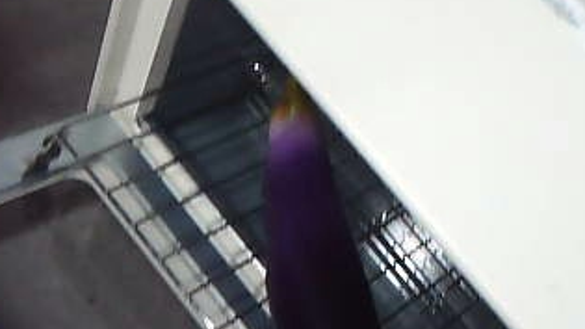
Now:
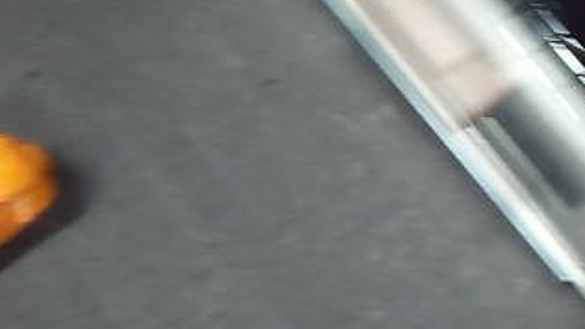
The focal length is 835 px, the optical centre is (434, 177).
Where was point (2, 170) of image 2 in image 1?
out of view
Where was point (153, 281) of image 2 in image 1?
out of view
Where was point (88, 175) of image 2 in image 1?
out of view
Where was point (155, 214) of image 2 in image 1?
out of view
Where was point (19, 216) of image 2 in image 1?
out of view
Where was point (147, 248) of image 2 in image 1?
out of view
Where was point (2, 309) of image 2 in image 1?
out of view
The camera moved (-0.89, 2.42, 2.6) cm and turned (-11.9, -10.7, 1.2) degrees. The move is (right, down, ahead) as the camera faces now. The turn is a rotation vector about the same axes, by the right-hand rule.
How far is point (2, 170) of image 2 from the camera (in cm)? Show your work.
In image 1: out of view, so can't triangulate
Depth by eye ≈ 37.4 cm
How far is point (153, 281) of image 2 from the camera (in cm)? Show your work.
In image 1: out of view, so can't triangulate
Depth by eye ≈ 41.5 cm
